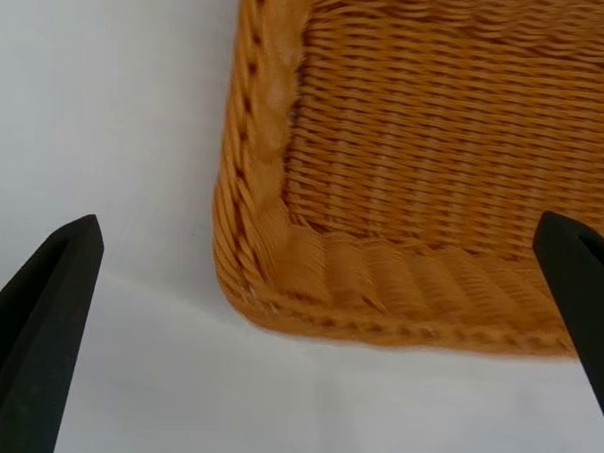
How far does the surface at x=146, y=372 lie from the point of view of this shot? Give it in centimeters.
30.3
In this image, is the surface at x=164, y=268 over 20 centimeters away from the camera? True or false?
true
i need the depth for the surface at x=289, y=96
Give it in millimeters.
302
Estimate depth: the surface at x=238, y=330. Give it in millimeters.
314
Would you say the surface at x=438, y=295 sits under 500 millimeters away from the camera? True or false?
true
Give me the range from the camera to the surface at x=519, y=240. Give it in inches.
13.6
